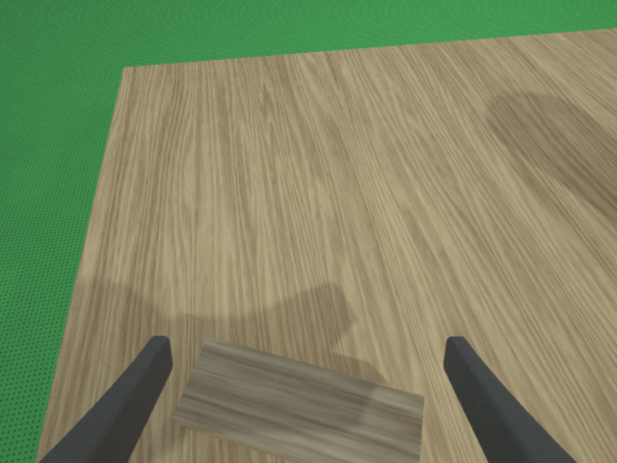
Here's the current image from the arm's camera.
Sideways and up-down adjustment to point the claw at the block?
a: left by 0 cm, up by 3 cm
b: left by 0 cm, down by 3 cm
b

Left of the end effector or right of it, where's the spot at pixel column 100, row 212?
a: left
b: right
a

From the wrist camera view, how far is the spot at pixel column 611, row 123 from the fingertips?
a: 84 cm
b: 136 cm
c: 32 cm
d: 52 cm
c

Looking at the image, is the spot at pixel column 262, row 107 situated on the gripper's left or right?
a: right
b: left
b

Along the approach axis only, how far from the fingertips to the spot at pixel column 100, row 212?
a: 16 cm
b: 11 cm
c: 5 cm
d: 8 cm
b

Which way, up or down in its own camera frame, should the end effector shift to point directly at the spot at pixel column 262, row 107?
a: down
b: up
b

